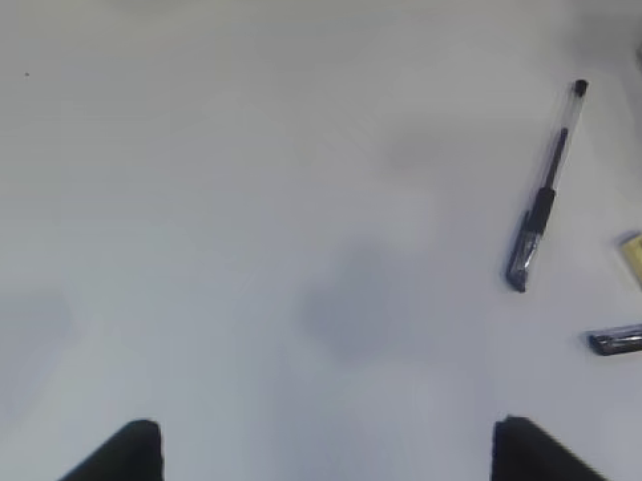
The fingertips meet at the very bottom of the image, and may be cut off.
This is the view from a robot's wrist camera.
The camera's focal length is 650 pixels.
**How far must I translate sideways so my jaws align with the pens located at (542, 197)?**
13.1 cm right

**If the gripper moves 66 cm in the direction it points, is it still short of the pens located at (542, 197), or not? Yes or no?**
no

